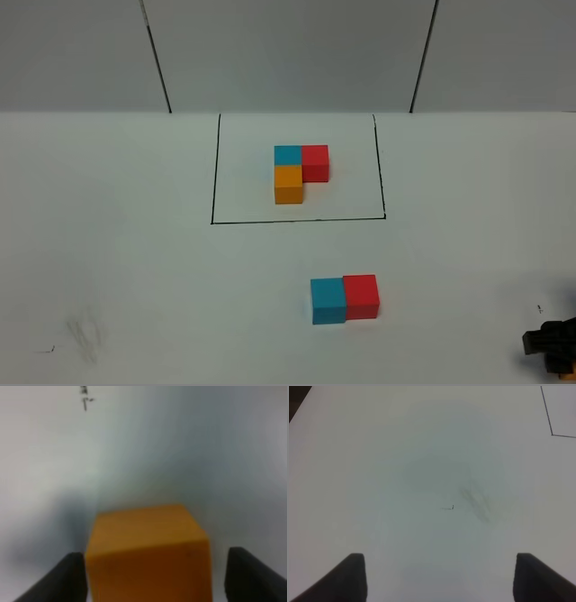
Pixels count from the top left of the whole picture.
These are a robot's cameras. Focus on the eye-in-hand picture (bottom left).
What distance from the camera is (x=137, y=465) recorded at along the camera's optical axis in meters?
0.124

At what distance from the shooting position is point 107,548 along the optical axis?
3.63 inches

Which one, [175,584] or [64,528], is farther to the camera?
[64,528]

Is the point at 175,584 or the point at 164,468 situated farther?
the point at 164,468

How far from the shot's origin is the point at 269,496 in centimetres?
13.2

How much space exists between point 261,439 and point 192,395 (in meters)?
0.038

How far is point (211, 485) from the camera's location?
0.422 feet

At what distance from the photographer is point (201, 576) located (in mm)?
95

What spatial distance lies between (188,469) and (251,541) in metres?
0.049

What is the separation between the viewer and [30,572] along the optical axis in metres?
0.129

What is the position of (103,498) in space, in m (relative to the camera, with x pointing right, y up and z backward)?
(-0.019, -0.002, -0.125)

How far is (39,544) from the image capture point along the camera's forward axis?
12.7 cm

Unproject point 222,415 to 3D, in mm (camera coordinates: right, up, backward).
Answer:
(35, 35, -123)

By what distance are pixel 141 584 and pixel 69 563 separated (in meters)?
0.029

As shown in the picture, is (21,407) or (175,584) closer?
(175,584)

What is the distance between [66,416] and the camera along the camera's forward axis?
0.117m
